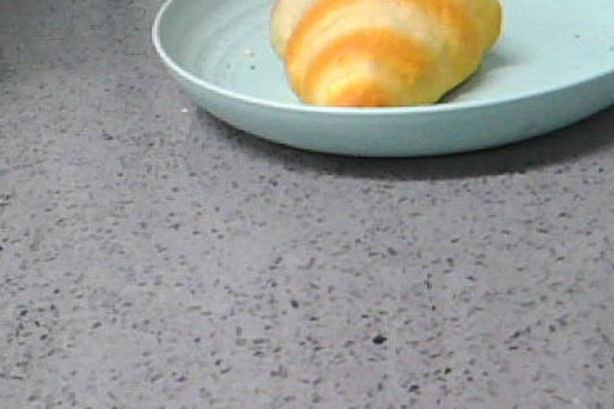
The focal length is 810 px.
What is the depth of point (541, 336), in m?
0.196
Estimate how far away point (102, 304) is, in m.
0.223
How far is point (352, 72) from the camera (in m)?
0.258
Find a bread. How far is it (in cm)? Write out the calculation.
Pixel: (382, 19)
Edges: (271, 19), (501, 19)
Size in the image = 501 − 271 = 230 px
True size ≈ 8.2 cm
Depth = focal length × true size / size in the image = 810 × 8.2 / 230 = 28.9 cm
